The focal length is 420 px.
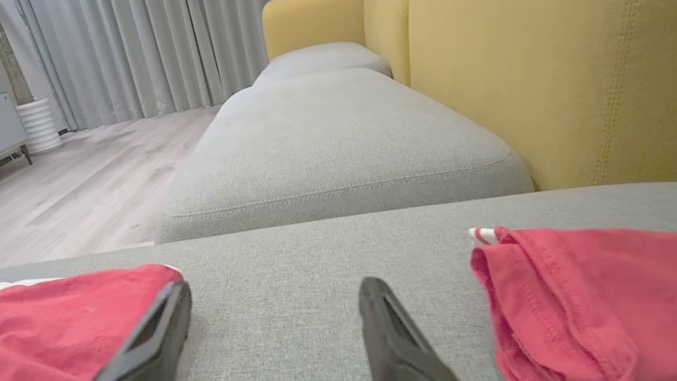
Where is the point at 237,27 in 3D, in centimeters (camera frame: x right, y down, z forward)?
(-80.9, -128.7, 347.1)

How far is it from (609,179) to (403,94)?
50.2 centimetres

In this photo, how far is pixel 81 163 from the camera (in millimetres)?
2431

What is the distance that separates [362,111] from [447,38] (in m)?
0.380

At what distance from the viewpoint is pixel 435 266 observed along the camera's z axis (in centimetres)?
30.0

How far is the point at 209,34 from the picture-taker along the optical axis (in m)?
3.468

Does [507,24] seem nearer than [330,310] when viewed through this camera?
No

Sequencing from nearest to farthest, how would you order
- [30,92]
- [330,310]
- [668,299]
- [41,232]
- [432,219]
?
[668,299]
[330,310]
[432,219]
[41,232]
[30,92]

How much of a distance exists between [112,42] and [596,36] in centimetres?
374.0

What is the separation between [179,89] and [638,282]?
12.497ft

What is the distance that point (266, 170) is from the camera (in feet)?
2.103

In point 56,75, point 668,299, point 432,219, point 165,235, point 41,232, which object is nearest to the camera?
point 668,299

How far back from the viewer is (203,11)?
11.187ft

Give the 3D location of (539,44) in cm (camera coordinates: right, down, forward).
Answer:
(26.7, -19.3, 64.8)

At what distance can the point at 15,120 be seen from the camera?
2502mm

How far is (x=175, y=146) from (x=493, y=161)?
7.134ft

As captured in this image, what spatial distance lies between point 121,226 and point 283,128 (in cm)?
93.6

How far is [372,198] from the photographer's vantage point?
0.593 meters

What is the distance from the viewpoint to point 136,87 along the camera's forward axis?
11.636 ft

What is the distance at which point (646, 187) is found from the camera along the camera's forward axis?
0.438 metres

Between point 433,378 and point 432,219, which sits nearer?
point 433,378

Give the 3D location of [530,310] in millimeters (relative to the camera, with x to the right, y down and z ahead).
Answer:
(85, 54, 196)

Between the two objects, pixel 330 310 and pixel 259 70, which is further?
pixel 259 70
